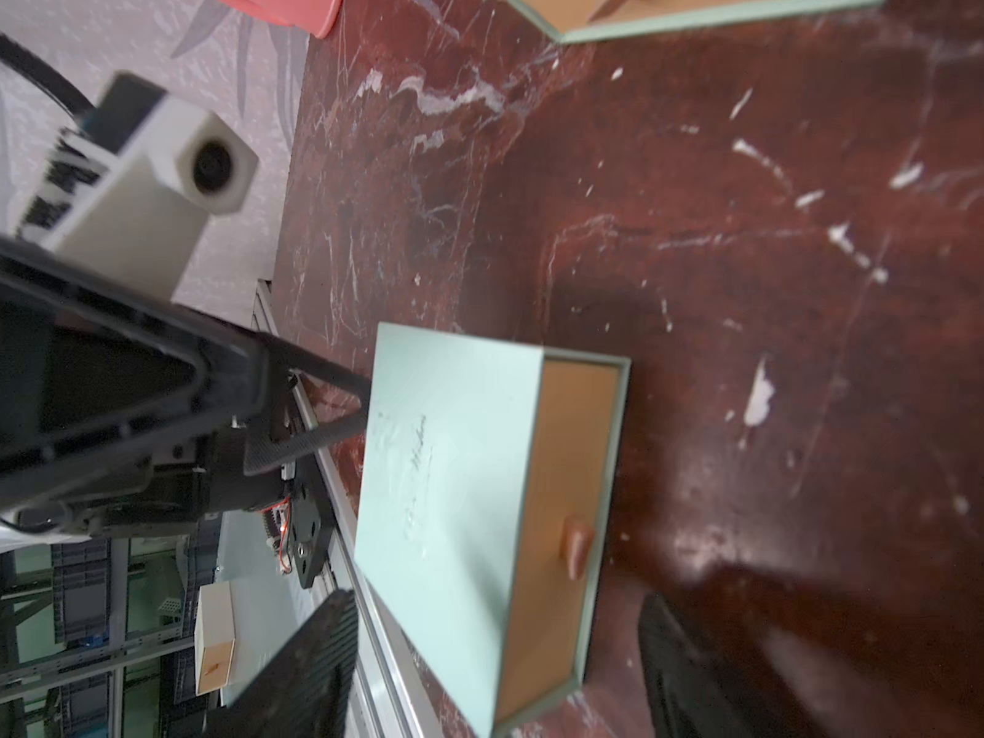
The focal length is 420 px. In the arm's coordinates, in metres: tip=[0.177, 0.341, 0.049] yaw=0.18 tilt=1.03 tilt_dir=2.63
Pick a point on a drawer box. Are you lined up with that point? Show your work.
Drawer box: pixel (492, 421)
Spot straight below the gripper: (524, 598)
Gap right in the picture ≈ -0.006 m
Gap up in the picture ≈ 0.040 m
Picture right, in the arm's axes = (cos(yaw), sin(yaw)) = (cos(0.18), sin(0.18)) = (0.984, 0.179)
Picture up, in the arm's axes = (-sin(yaw), cos(yaw)) = (-0.179, 0.984)
Move = gap right · picture right + gap up · picture up = -0.006 · (0.984, 0.179) + 0.040 · (-0.179, 0.984) = (-0.013, 0.038) m
Goal = tip + move = (0.177, 0.341) + (-0.013, 0.038) = (0.164, 0.379) m
Length of the move = √((-0.013)² + 0.038²) = 0.040 m
Lined up (within 0.02 m)? 0.040 ≥ 0.02, so no
